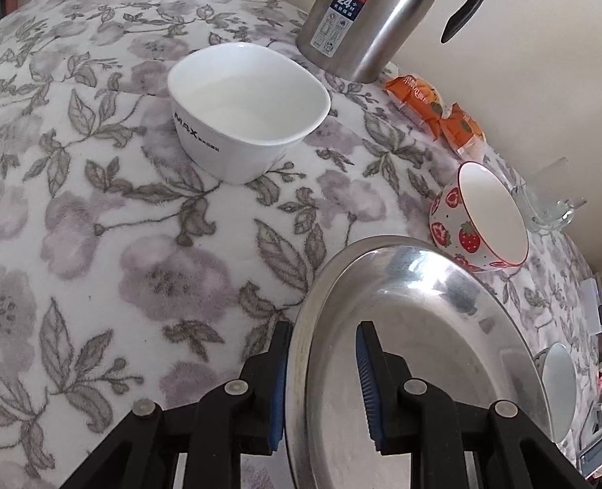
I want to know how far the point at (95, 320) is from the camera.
15 centimetres.
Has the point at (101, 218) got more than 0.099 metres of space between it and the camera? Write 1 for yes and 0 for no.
1
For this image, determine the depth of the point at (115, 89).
22 centimetres.
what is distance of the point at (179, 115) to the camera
17 centimetres.
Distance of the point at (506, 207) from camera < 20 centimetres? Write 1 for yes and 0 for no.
0
